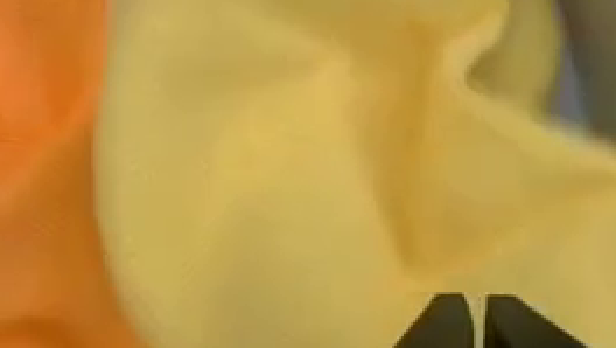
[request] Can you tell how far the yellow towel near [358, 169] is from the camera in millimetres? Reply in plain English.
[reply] I'd estimate 147 millimeters.
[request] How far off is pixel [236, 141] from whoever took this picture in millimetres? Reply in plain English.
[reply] It's about 143 millimeters away.
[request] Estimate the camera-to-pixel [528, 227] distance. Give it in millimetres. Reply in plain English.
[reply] It's 139 millimeters away.
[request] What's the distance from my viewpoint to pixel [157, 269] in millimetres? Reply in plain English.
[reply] The depth is 136 millimeters.
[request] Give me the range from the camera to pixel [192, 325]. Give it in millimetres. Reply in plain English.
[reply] That's 137 millimeters.
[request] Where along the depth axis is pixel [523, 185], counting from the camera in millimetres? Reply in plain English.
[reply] Its depth is about 141 millimeters.
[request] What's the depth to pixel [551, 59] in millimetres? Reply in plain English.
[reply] Close to 226 millimeters.
